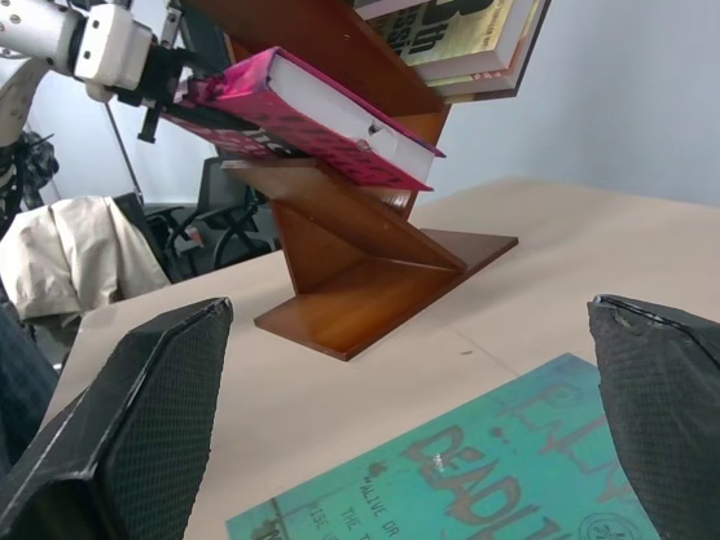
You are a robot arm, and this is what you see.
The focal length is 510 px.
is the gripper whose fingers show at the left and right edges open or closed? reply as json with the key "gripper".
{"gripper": "open"}
Which sits closer to the camera, point column 464, row 95 or point column 49, row 42, in this frame?
Point column 49, row 42.
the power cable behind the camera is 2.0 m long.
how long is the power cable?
2.0 m
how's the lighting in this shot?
fairly bright and even
From the viewpoint of this shot, is point column 438, row 75 under 100cm away?
Yes.
Along the viewing direction, how far away is the book at column 311, row 117? A rough figure will do.
35cm.
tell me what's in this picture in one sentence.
a robot arm is holding a pink book at a slanted brown wooden shelf on a pale table, with a teal book lying in front between two dark gripper fingers.
Which has the lower depth value, point column 455, row 364 or the bookshelf at column 345, row 272?
Point column 455, row 364.
